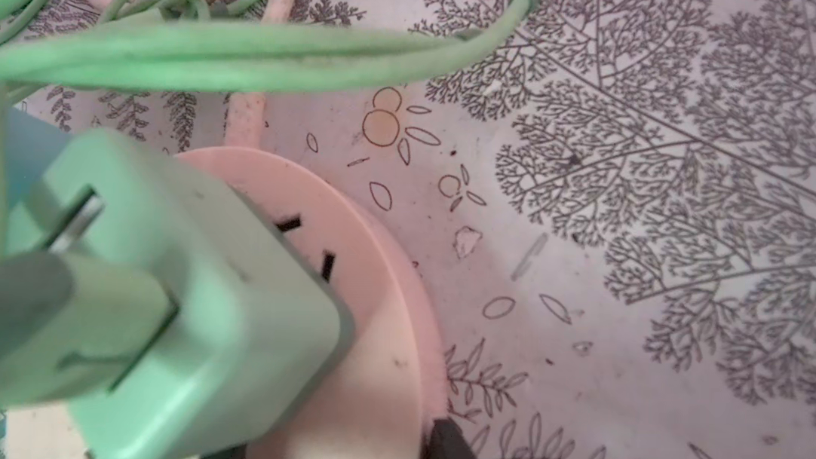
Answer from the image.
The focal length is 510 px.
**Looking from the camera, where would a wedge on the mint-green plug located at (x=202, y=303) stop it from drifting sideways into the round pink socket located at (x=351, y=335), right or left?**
Right.

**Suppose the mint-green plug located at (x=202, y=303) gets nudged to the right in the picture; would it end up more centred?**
Yes.

